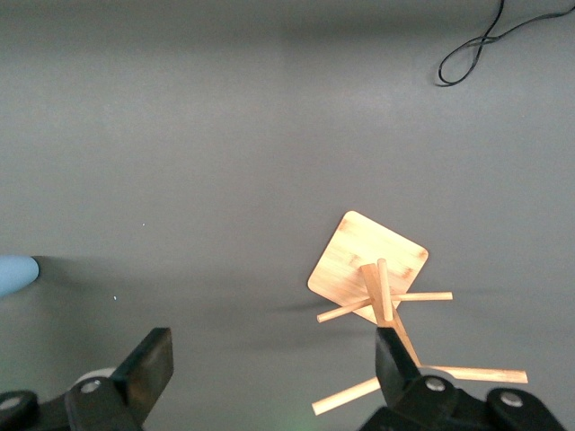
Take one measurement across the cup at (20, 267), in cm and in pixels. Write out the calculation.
Physical span ≈ 6.0 cm
Edges: (20, 256), (20, 289)
Span in pixels = 289 - 256 = 33 px
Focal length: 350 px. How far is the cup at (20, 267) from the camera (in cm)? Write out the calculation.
Depth = focal length · physical span / span in pixels = 350 · 6.0 / 33 = 63.6 cm
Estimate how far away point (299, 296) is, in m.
0.639
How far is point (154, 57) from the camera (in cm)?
59.4
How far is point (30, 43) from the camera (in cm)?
60.8
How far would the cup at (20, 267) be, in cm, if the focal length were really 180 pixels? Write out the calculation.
Depth = focal length · physical span / span in pixels = 180 · 6.0 / 33 = 32.7 cm
